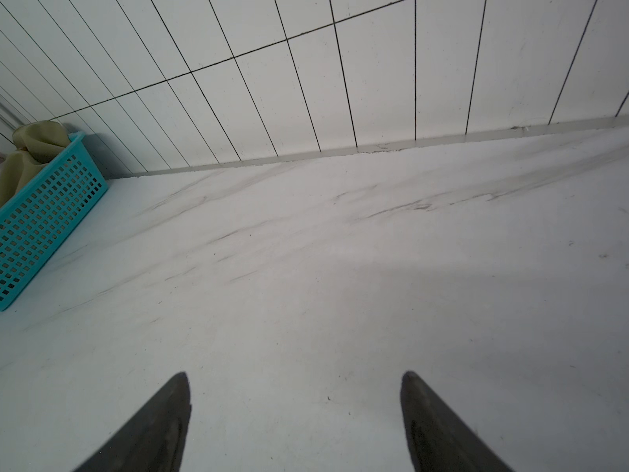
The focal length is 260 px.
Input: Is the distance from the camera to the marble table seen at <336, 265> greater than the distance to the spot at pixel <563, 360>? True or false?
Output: True.
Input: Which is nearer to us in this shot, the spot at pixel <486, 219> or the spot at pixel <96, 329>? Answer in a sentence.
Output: The spot at pixel <486, 219> is nearer the lens.
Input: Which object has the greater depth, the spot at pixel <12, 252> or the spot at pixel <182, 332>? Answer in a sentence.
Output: The spot at pixel <12, 252>, it's more distant.
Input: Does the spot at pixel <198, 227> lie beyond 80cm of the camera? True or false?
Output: False.
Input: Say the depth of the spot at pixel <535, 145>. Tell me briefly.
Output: Roughly 28.9cm from the viewpoint.
